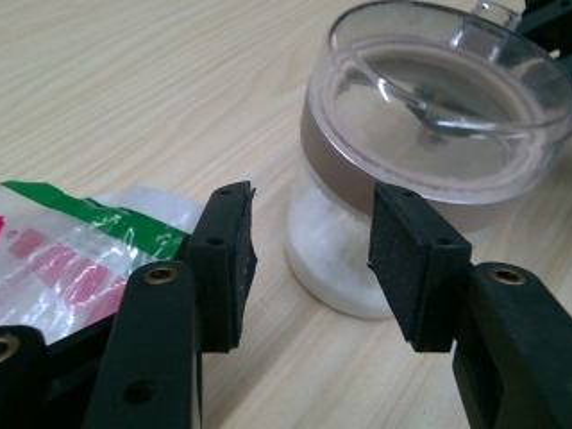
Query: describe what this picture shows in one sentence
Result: Two black gripper fingers are in front of a clear container with white contents at the bottom, with a white, green and pink plastic packet to the left on a light wood-grain surface.
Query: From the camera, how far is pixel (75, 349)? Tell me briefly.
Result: 0.069 m or so.
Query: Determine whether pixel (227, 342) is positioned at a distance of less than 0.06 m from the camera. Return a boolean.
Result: False
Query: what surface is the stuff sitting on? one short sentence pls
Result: Everything is on a light wood-grain surface.
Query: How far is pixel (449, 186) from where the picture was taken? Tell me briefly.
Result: About 0.108 m from the camera.
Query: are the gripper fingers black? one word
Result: Yes
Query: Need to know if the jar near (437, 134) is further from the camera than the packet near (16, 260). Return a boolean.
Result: False
